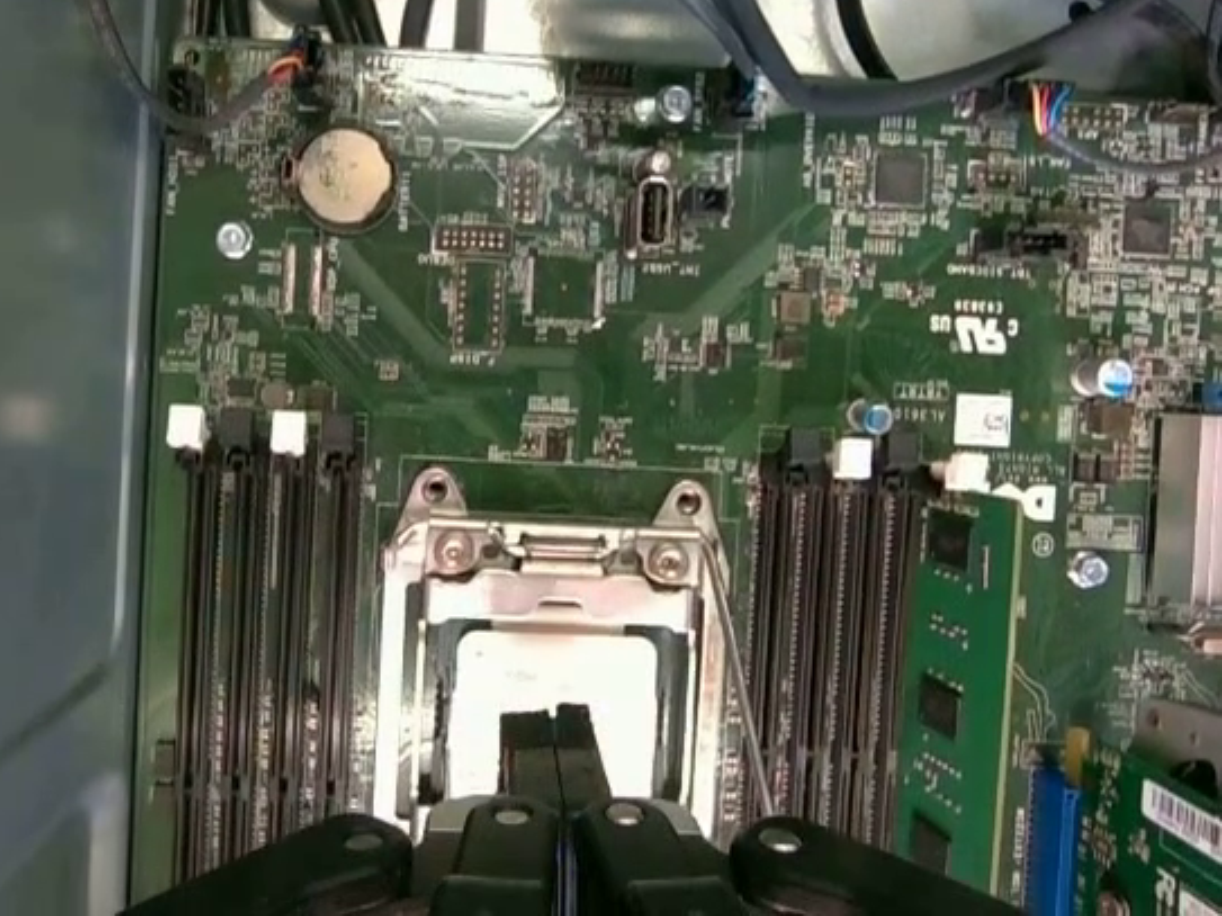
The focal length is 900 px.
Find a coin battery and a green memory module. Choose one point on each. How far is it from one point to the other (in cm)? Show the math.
Coin battery: at (340, 178), depth ≈ 18.9 cm
Green memory module: at (953, 671), depth ≈ 18.0 cm
Gap across the image ≈ 16.2 cm
Depth gap = 18.9 - 18.0 = 0.9 cm
Straight-line distance = √(gap across the image² + depth gap²) = √(16.2² + 0.9²) = 16.2 cm
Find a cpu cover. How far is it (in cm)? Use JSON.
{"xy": [559, 557], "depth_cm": 19.1}
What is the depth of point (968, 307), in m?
0.200
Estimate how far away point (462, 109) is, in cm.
19.5
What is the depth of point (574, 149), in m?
0.196
